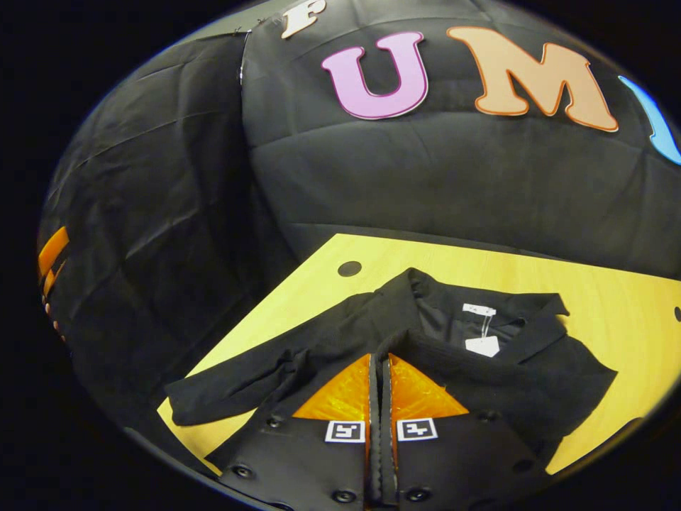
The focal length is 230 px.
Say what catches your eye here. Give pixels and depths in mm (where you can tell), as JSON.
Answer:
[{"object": "white tag", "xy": [482, 345], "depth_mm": 247}, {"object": "yellow table", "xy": [618, 313]}, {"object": "black collared garment", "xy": [506, 369]}]

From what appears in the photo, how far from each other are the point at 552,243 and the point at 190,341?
1.12 meters

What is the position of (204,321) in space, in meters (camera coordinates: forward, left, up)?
(0.692, 0.490, -0.244)

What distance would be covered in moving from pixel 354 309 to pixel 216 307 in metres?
0.61

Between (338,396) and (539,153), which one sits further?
(539,153)

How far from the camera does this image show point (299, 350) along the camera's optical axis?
0.31m

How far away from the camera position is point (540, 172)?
13.10 inches

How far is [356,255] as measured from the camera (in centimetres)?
52.8

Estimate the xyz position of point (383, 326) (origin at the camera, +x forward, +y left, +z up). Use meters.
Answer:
(0.321, -0.061, -0.115)

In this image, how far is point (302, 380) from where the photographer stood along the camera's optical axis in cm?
26.7

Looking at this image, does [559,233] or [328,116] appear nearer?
[559,233]

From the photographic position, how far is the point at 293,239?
97.3cm

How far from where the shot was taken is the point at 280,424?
0.207 ft

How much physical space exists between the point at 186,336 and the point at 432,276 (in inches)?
30.56

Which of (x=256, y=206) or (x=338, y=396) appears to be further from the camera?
(x=256, y=206)

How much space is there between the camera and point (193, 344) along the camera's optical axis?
0.64m

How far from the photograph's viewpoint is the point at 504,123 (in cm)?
32.4

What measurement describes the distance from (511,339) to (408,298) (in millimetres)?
175
